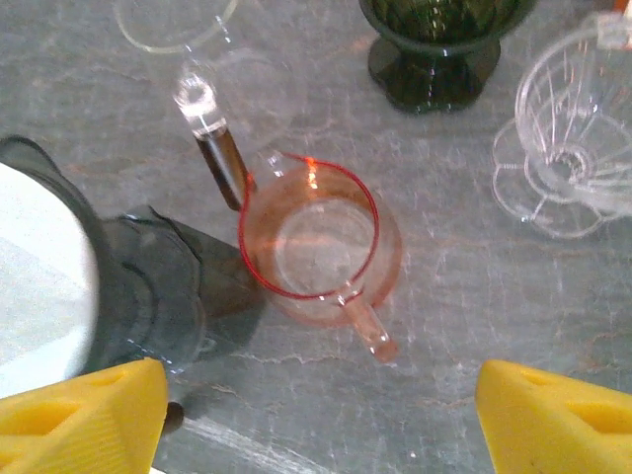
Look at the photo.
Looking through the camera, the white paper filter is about 112 millimeters away.
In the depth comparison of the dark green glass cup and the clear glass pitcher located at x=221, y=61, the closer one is the dark green glass cup.
